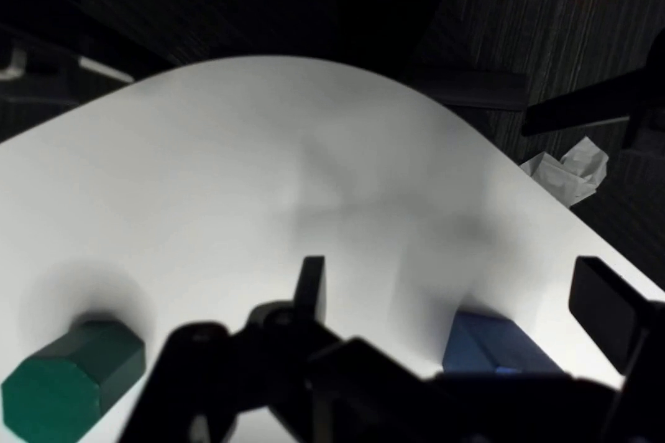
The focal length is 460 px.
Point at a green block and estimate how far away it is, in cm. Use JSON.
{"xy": [52, 394], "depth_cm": 17.2}
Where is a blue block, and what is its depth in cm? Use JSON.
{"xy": [491, 346], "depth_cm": 19.0}
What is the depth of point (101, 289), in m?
0.21
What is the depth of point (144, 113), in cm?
19.7
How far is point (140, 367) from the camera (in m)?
0.21
